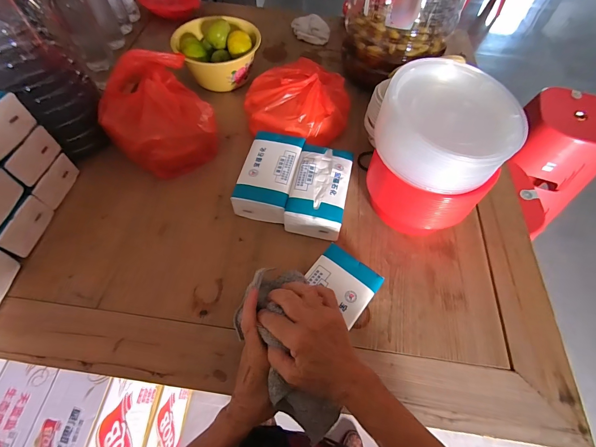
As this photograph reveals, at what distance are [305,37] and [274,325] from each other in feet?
2.520

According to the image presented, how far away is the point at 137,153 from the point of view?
524 millimetres

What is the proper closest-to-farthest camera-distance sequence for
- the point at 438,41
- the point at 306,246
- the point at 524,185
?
1. the point at 306,246
2. the point at 438,41
3. the point at 524,185

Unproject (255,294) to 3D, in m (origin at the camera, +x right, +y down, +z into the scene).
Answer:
(-0.051, 0.086, 0.369)

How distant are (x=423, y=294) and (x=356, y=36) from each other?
552 mm

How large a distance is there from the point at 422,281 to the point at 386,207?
12.7 cm

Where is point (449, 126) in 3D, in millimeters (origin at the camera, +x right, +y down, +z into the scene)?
(197, -126, 397)

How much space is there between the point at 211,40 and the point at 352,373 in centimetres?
69.4

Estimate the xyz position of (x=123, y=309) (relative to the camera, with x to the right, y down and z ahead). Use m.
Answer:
(-0.251, 0.123, 0.439)

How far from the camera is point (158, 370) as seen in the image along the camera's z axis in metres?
0.403

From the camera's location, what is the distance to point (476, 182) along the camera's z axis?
15.67 inches

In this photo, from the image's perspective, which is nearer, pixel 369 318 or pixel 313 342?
pixel 313 342

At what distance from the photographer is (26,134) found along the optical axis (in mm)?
455

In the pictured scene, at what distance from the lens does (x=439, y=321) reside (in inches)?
17.37

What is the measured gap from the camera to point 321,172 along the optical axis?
50.1 cm

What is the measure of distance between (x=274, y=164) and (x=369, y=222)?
0.626 feet

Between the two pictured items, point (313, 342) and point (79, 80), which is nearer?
point (313, 342)

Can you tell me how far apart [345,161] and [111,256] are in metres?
0.408

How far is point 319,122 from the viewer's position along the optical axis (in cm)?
55.9

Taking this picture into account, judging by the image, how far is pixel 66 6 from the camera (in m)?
0.568

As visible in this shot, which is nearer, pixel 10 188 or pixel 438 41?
pixel 10 188

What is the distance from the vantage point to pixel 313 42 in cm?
81.2

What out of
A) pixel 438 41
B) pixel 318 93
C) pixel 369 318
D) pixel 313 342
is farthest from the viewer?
pixel 438 41
